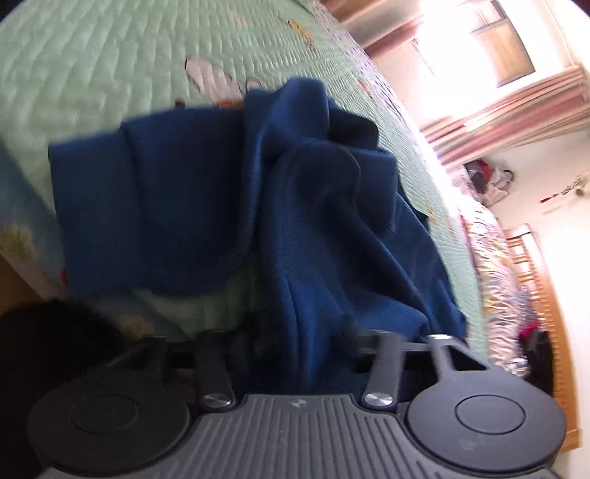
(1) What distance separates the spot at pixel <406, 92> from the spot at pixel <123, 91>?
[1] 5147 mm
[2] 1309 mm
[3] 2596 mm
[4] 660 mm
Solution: [3] 2596 mm
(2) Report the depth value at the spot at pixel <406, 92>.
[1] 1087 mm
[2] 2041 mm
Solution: [2] 2041 mm
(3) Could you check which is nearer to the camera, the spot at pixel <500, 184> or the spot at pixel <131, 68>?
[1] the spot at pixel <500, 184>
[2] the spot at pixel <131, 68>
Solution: [2] the spot at pixel <131, 68>
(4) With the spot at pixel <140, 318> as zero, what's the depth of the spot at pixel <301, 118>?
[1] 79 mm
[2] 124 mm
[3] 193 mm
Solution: [1] 79 mm
